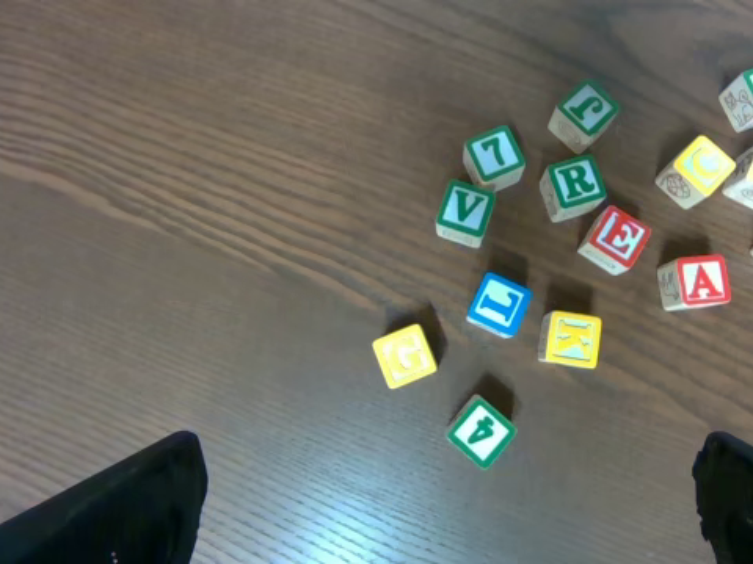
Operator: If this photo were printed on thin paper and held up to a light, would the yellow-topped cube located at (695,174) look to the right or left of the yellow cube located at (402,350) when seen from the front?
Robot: right
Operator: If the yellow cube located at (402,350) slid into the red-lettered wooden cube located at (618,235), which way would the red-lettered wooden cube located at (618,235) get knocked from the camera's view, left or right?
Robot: right
